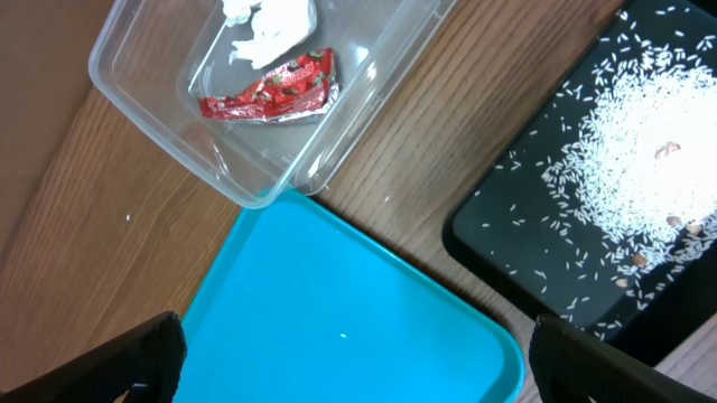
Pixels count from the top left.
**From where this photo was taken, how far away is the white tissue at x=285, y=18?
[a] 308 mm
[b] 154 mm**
a

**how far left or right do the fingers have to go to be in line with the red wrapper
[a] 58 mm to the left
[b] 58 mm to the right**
a

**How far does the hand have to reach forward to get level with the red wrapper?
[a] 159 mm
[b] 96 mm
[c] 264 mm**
c

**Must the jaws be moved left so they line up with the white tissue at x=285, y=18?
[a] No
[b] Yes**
b

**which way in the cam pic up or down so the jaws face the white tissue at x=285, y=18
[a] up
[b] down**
a

